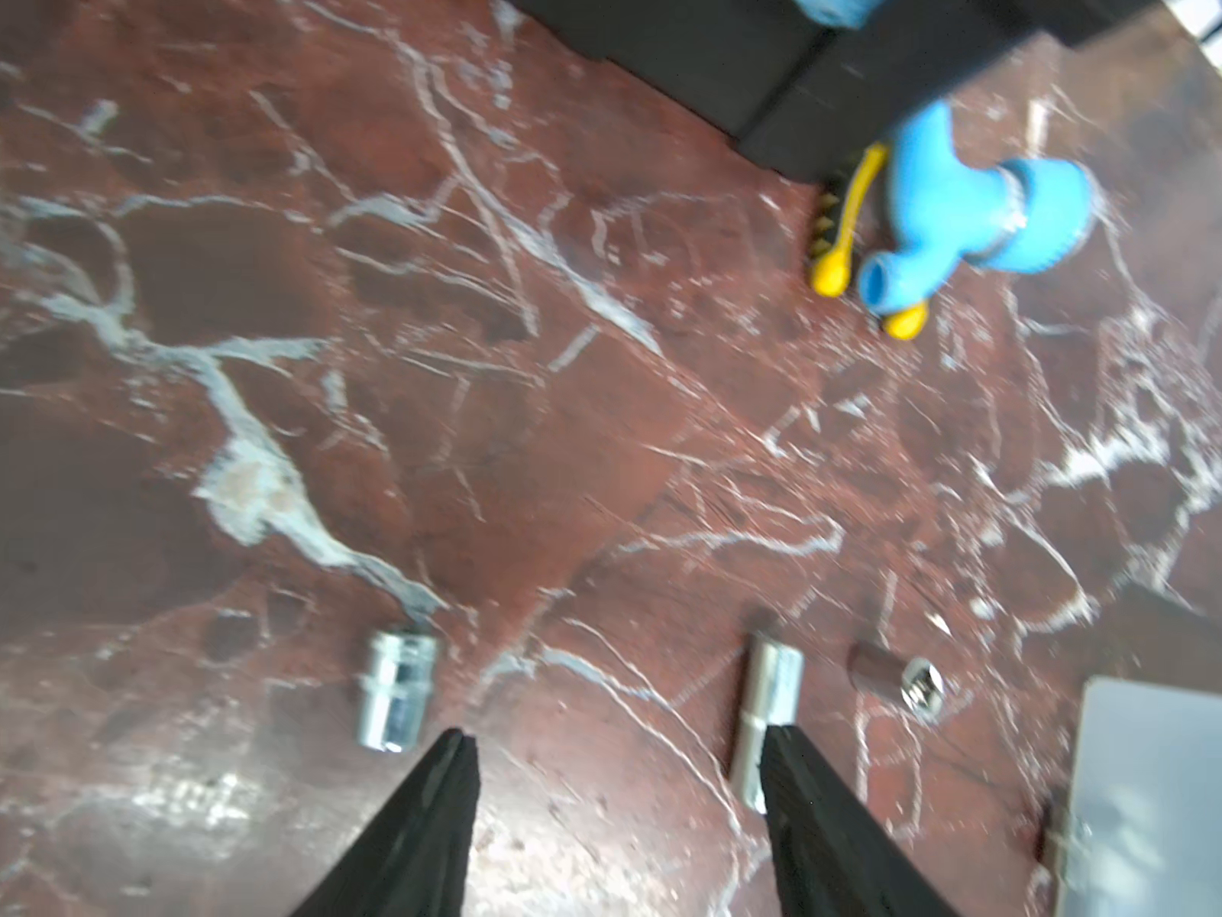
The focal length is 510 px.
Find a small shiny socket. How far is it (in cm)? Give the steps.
Pixel: (403, 654)
Edge pixels: (361, 686), (429, 696)
Apparent span = √((429 − 361)² + (696 − 686)²) = 69 px
Physical span ≈ 1.6 cm
Depth = focal length × physical span ÷ apparent span = 510 × 1.6 ÷ 69 = 11.8 cm
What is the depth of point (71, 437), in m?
0.119
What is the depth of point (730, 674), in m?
0.177
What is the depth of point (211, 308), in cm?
13.1
